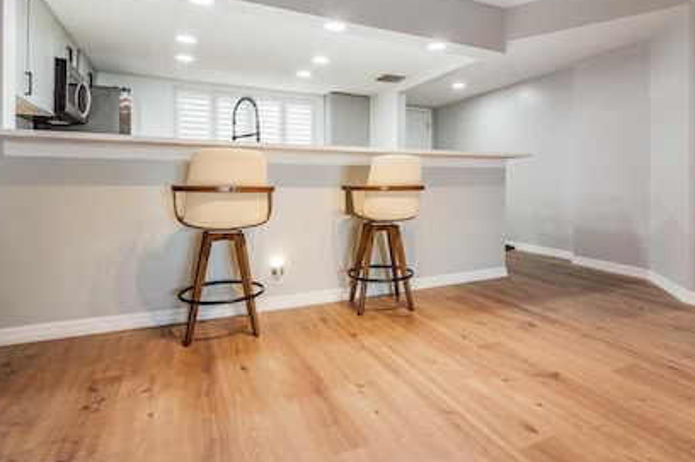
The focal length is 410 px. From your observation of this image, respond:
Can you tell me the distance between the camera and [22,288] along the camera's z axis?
92.7 inches

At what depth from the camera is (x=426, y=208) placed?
3.27 m

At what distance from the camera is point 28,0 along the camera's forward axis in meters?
2.82

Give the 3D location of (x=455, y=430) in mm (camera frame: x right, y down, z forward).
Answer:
(380, 668, 1438)

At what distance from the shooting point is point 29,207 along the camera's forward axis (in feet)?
7.61

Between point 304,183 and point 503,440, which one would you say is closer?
point 503,440

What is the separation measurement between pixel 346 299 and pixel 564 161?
317 centimetres

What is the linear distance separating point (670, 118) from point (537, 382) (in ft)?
8.43

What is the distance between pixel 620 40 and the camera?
10.6 feet

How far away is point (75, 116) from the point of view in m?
3.70

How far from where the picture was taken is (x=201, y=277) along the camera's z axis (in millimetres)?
2303

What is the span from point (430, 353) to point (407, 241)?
1.28 meters

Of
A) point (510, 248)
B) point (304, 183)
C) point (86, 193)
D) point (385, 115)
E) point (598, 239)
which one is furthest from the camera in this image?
point (385, 115)

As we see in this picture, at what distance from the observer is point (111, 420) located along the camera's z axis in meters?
1.62

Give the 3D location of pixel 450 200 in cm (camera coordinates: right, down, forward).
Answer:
(88, -27, 333)

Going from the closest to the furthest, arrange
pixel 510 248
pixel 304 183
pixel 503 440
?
pixel 503 440 → pixel 304 183 → pixel 510 248

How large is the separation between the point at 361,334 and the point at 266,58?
11.9 ft

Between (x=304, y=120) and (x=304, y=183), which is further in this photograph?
(x=304, y=120)

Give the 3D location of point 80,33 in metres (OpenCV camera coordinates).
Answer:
(-2.46, -1.88, 3.94)

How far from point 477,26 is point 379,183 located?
1946mm

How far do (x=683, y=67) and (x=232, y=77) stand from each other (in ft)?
16.8

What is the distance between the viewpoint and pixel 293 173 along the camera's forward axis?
9.18ft
